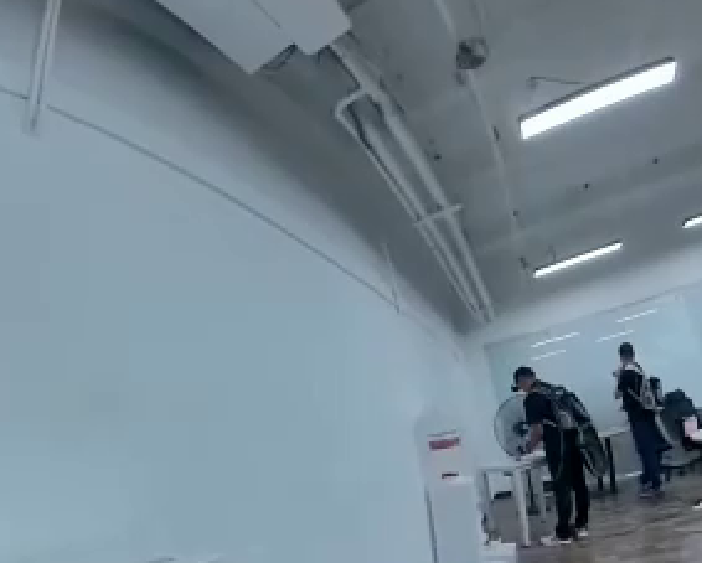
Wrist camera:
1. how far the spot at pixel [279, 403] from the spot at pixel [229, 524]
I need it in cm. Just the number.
45.7
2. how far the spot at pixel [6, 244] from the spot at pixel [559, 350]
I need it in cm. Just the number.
524.5
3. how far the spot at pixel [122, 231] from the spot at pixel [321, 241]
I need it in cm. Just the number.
123.7
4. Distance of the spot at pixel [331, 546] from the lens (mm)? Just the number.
1078
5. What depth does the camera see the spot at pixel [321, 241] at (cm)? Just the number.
205.3
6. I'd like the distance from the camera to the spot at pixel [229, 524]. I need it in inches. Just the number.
29.3
